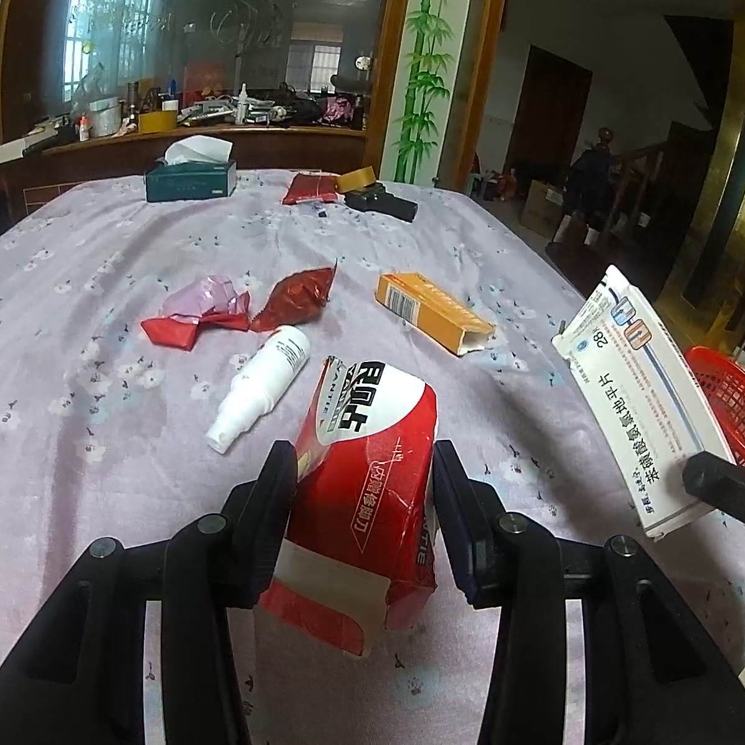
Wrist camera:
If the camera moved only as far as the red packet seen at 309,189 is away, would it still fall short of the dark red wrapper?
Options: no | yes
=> no
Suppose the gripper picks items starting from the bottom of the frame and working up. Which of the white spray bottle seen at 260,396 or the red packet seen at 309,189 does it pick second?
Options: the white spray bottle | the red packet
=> the red packet
